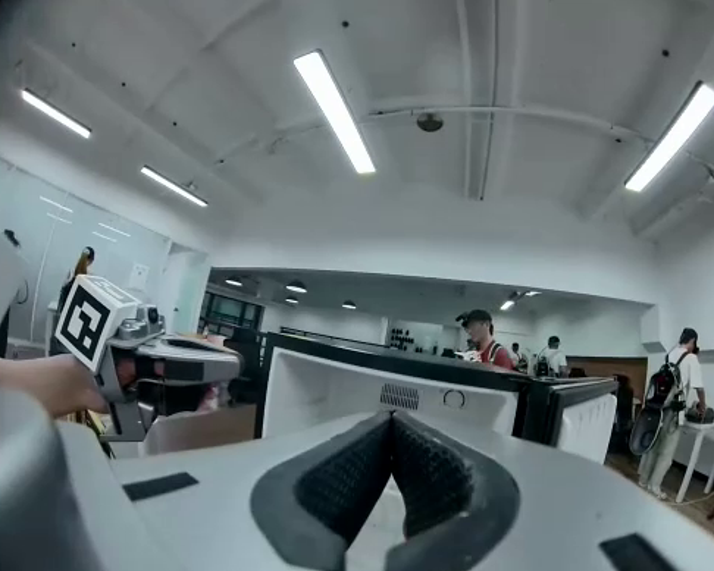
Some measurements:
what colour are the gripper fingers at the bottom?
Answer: Dark grey to black
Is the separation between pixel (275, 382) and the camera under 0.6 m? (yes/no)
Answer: yes
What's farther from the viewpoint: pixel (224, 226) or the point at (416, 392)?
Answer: pixel (224, 226)
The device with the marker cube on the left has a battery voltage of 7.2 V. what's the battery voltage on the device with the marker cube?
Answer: 7.2 V
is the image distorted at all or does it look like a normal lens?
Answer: Distorted, wide fisheye look
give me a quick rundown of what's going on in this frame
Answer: A wide-angle view from a gripper, with its two dark jaws at the bottom, in a white room with long ceiling lights. An arm on the left has a device with a black and white marker cube, and an open white-lined box-like unit with dark edges sits ahead. Several people are in the background, some wearing caps and backpacks.
